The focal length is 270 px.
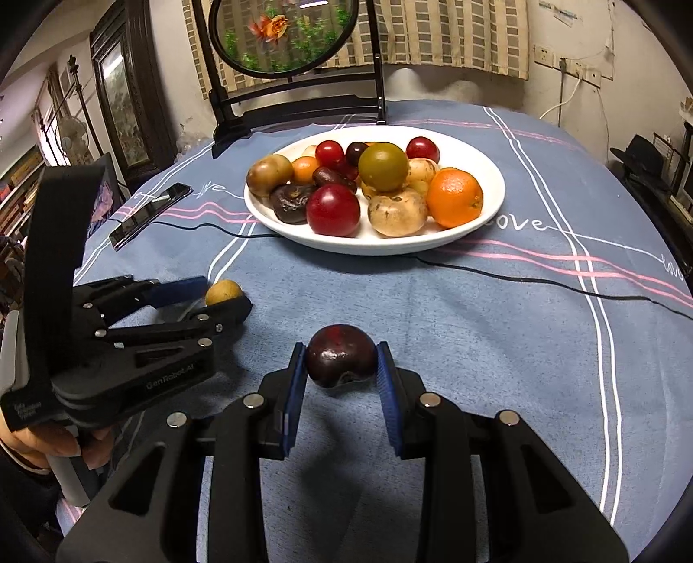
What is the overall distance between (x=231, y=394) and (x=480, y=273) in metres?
0.183

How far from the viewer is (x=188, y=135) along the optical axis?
120.8 cm

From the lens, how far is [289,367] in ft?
0.330

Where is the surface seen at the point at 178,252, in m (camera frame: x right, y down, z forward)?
(-0.174, -0.032, 0.243)

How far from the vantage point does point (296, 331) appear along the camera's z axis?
16.5cm

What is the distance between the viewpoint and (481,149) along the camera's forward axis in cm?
30.0

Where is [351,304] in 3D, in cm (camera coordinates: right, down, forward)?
(0.5, 1.4, 17.3)

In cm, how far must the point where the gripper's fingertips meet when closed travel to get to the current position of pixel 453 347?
6.3

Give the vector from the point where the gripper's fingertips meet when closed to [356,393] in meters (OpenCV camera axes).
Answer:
(0.006, 0.022, 0.003)

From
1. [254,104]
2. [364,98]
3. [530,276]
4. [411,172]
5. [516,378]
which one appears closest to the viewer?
[516,378]

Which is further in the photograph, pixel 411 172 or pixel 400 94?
pixel 400 94

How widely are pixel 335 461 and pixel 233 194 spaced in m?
0.308

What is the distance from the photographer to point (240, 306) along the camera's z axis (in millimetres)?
170

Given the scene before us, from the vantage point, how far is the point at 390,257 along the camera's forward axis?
19.2 cm

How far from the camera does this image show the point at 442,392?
0.405 feet

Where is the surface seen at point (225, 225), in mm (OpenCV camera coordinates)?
(-124, -61, 259)

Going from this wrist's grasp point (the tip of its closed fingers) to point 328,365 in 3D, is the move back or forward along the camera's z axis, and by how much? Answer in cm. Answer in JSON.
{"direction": "back", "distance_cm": 2.3}

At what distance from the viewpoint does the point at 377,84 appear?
0.378 meters

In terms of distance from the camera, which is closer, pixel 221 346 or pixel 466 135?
pixel 221 346

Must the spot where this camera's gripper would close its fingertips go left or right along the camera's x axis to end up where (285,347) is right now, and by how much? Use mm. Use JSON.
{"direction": "left", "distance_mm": 36}

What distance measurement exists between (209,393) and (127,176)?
203.6 centimetres

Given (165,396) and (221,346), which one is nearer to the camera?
(165,396)

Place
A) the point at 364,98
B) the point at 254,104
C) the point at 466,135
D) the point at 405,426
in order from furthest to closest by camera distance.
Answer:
the point at 254,104 → the point at 364,98 → the point at 466,135 → the point at 405,426

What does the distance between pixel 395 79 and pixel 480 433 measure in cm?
116.3

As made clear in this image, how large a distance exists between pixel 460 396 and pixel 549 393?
0.189 feet

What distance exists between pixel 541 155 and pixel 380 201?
0.997ft

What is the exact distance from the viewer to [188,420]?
6.3 cm
